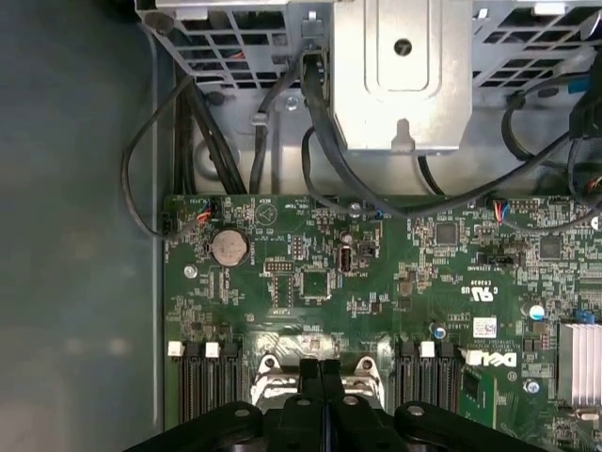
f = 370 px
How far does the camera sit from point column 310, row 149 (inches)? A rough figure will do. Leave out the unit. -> 9
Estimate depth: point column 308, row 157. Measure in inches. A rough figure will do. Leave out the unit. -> 9
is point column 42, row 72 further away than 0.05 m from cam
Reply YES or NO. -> YES
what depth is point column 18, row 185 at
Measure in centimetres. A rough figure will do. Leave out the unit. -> 11
